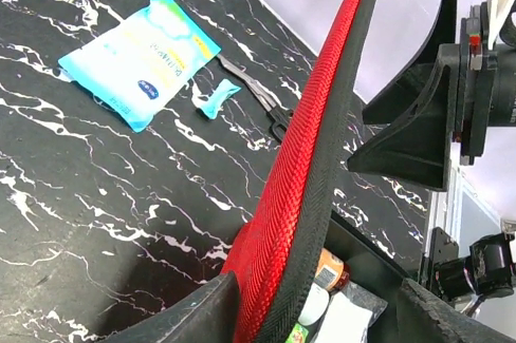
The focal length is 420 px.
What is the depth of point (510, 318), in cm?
83.6
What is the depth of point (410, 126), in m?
0.283
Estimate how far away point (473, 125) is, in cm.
27.9
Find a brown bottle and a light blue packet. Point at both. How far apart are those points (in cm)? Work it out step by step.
Brown bottle: pixel (333, 273), depth ≈ 47.4 cm
Light blue packet: pixel (135, 64), depth ≈ 43.3 cm
Difference across the image ≈ 30.6 cm
Depth difference = 47.4 - 43.3 = 4.1 cm
Total distance = √(difference across the image² + depth difference²) = √(30.6² + 4.1²) = 30.9 cm
